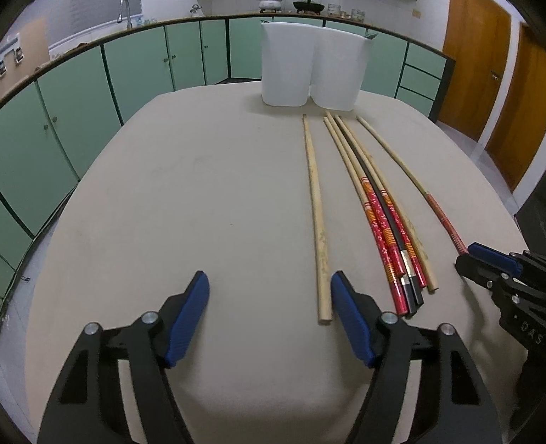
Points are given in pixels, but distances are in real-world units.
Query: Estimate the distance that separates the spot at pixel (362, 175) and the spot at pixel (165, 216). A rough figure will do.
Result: 165 mm.
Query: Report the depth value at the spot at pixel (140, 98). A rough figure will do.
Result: 1084 mm.
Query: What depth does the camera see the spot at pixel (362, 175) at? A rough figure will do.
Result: 175 mm.
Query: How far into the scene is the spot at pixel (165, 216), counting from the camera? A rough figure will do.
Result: 150 mm.
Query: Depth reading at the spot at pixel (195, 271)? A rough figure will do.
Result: 124 mm.
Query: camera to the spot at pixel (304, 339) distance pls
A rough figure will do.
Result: 101 mm.
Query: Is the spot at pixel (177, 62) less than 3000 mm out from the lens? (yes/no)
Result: Yes.
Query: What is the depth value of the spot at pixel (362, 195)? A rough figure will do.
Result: 165 mm.
